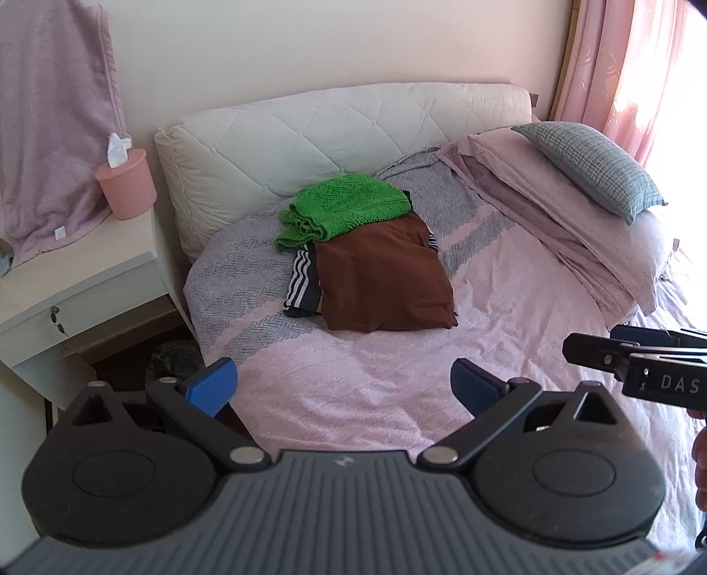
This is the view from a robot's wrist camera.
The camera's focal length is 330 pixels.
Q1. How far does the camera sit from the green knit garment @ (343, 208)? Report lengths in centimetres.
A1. About 72.6 cm

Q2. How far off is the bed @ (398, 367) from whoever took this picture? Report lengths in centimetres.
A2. About 55.7 cm

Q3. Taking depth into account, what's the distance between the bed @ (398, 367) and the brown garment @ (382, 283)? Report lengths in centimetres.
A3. About 15.8 cm

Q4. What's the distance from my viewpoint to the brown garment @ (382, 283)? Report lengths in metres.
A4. About 0.609 m

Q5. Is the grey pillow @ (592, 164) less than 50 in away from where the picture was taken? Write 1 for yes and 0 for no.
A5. 1

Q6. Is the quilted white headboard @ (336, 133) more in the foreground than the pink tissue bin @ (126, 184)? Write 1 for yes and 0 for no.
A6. 0

